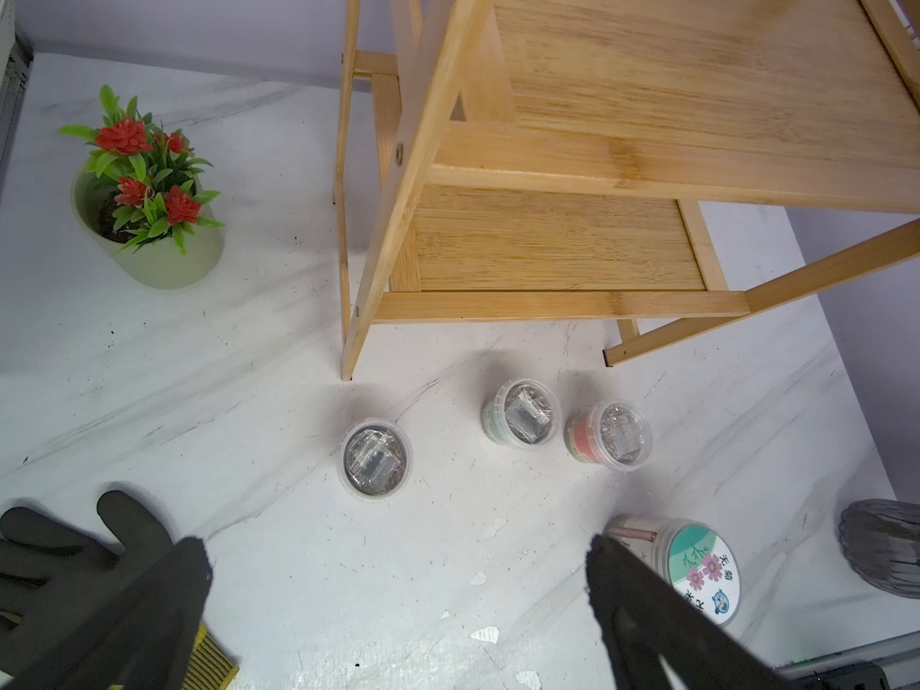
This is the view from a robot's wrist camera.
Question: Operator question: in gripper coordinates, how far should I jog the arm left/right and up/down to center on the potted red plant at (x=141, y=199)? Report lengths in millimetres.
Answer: Left 210mm, up 42mm.

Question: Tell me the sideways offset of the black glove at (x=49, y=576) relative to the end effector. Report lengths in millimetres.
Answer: Left 282mm.

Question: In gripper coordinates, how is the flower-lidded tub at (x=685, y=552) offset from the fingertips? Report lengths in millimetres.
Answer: Right 262mm, down 238mm, forward 174mm.

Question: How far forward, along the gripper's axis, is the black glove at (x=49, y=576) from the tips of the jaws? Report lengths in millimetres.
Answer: 134mm.

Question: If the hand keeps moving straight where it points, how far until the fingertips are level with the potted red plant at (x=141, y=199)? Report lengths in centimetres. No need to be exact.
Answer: 26cm.

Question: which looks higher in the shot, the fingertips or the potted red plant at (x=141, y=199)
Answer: The potted red plant at (x=141, y=199).

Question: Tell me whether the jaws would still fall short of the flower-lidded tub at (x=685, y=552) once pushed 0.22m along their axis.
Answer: No.

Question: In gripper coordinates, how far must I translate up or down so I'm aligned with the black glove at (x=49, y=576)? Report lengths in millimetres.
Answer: Down 209mm.

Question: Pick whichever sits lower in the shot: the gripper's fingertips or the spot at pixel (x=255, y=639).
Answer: The spot at pixel (x=255, y=639).

